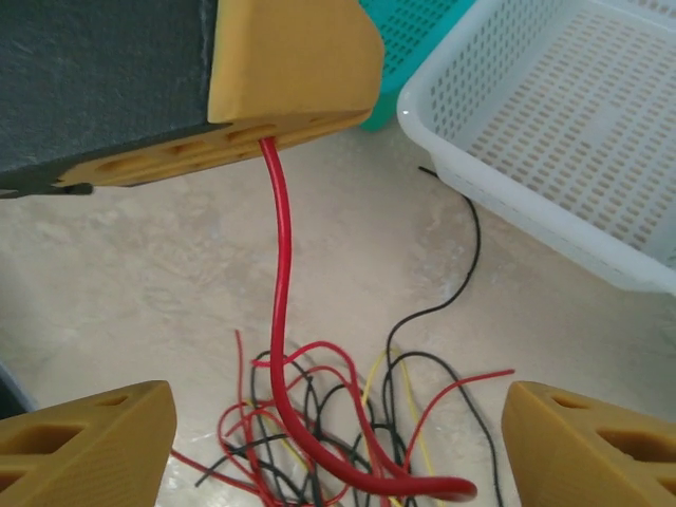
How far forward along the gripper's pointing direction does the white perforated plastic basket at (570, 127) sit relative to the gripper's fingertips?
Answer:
about 0.338m
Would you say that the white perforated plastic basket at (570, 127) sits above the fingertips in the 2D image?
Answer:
yes
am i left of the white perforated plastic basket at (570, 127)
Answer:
yes
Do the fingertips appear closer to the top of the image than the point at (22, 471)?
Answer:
yes
